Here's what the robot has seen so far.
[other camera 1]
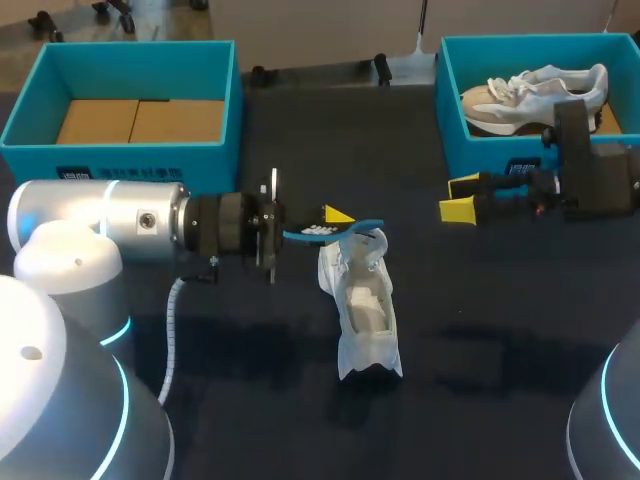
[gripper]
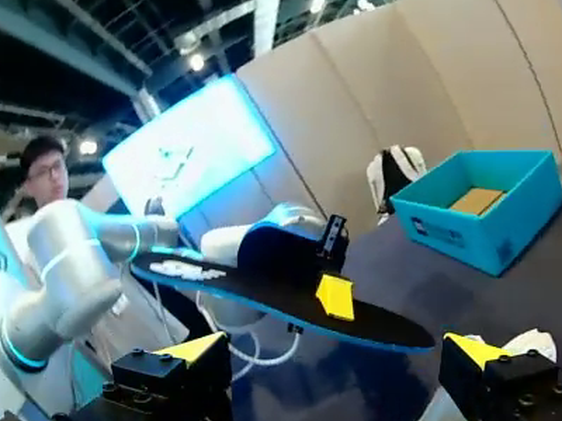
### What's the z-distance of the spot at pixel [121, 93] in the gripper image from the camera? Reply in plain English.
Its depth is about 16.7 ft.

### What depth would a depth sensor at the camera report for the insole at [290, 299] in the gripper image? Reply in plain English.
Somewhere near 0.7 ft.

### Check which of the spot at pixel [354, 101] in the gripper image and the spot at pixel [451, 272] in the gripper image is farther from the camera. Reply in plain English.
It's the spot at pixel [354, 101] in the gripper image.

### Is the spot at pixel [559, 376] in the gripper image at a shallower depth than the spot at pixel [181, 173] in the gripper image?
yes

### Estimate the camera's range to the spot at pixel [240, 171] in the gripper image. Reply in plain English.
Maybe 6.2 ft.

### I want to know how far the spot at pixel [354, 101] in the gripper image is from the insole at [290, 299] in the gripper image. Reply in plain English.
Somewhere around 6.9 ft.

